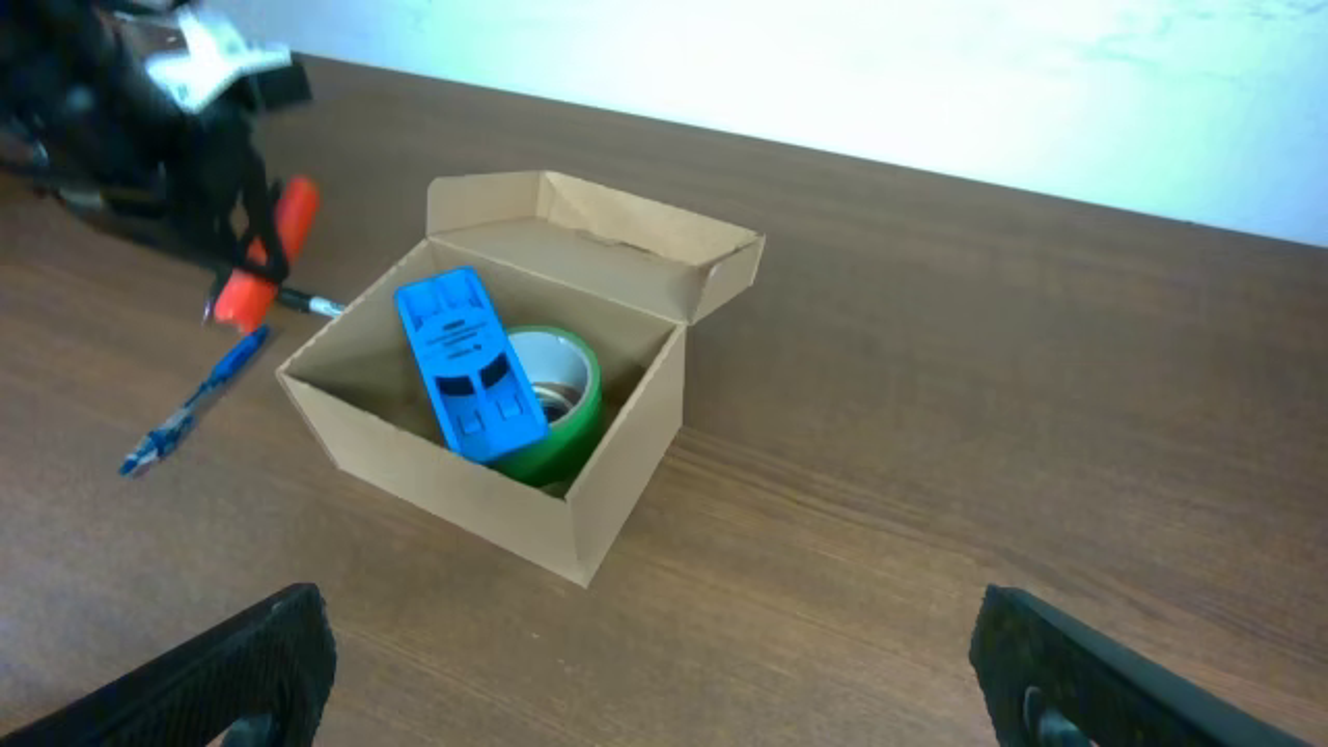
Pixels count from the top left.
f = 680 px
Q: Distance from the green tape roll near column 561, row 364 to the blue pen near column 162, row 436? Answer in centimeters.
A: 28.8 centimetres
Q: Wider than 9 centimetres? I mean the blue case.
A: no
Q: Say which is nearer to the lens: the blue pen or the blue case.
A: the blue case
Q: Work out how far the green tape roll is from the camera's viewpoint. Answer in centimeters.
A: 43.0 centimetres
